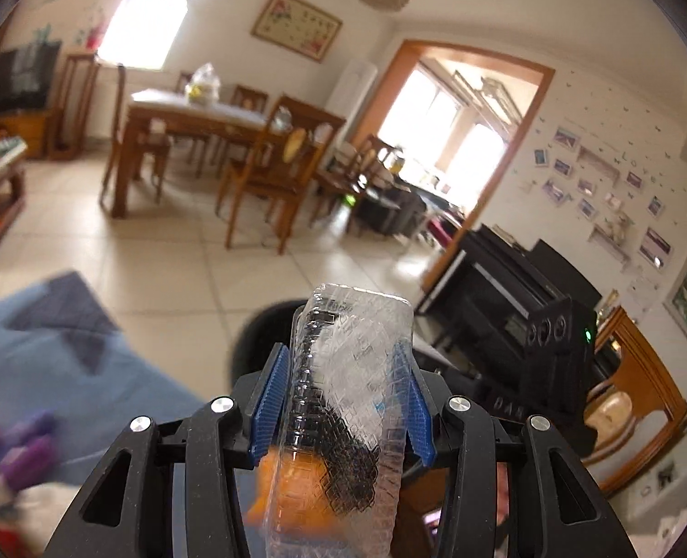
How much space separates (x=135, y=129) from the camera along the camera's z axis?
1.140 meters

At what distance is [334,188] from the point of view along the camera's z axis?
246.1 centimetres

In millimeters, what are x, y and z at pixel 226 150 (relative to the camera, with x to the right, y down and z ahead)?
(-1187, -1325, 2511)

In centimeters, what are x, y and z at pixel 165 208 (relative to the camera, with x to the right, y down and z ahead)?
(-126.7, -51.6, 169.3)

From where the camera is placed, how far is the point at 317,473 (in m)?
0.084

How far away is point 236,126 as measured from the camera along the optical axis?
4.722ft

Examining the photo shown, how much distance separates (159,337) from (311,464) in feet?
3.816

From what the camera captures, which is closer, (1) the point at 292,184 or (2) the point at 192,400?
(2) the point at 192,400

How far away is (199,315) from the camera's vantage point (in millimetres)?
1166

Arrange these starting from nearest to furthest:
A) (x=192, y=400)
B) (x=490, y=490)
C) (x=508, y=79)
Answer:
1. (x=490, y=490)
2. (x=192, y=400)
3. (x=508, y=79)

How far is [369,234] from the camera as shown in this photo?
120.93 inches

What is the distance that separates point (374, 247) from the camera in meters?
2.839

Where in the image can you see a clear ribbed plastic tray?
[349, 390]

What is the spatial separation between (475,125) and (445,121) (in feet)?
2.368

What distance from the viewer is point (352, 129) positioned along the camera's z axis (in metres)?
3.300

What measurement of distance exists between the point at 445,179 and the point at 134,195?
4205 millimetres

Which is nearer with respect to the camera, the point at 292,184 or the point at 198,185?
the point at 292,184

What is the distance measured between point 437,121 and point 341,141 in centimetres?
197.0
